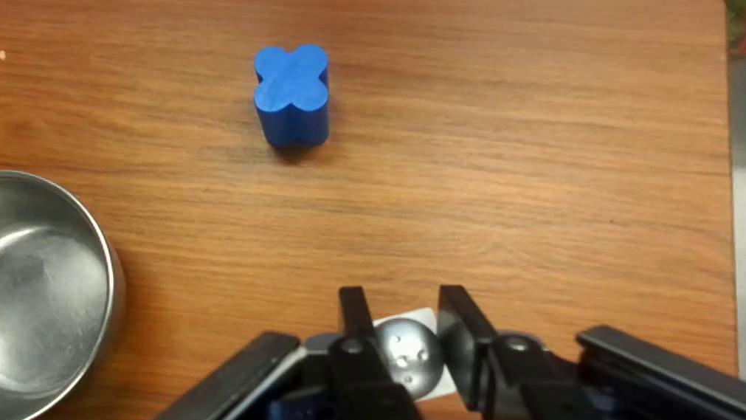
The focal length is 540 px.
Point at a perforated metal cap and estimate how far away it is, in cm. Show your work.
Position in the image: (409, 357)
Edges: (392, 318), (432, 389)
Apparent size = √((432 - 392)² + (389 - 318)²) = 81 px
Real size ≈ 2.4 cm
Distance = focal length · real size / apparent size = 540 · 2.4 / 81 = 16.0 cm
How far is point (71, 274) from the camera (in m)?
0.296
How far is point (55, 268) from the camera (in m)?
0.297
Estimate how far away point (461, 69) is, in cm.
30.8
